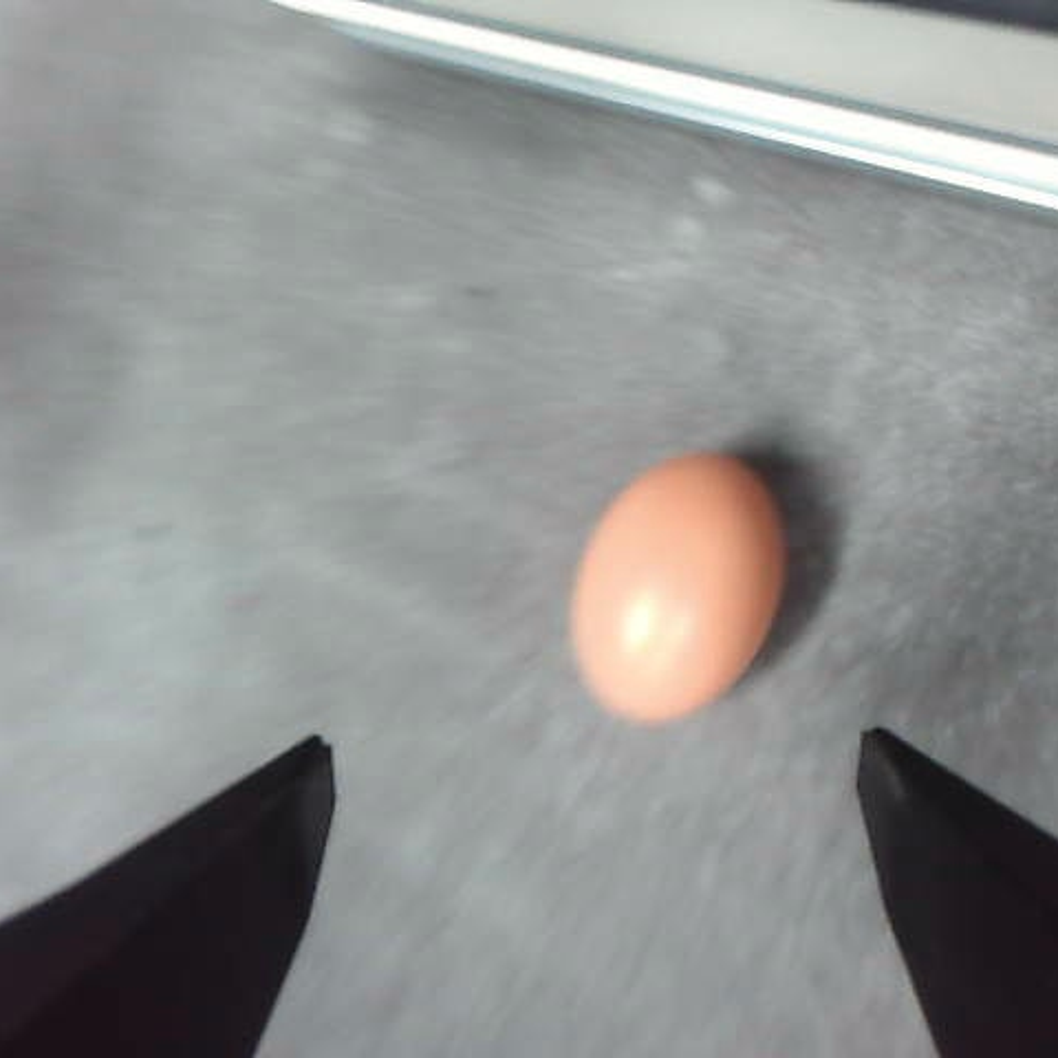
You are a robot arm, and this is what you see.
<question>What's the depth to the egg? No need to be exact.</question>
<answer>The egg appears at a camera distance of 20 cm.</answer>
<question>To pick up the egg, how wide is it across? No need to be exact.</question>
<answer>The egg measures 4 cm across.</answer>
